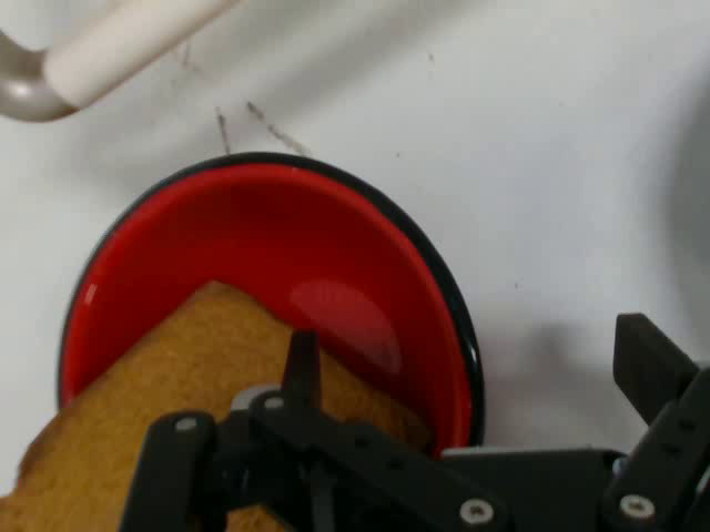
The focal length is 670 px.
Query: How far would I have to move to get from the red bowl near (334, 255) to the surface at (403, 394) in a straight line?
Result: approximately 57 millimetres
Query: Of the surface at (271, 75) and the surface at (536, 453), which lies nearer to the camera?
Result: the surface at (536, 453)
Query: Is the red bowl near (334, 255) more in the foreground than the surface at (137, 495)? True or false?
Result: false
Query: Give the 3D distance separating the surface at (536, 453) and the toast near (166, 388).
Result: approximately 155 millimetres
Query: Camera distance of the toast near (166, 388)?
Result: approximately 237 millimetres
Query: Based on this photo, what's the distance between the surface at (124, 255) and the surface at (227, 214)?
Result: approximately 39 millimetres
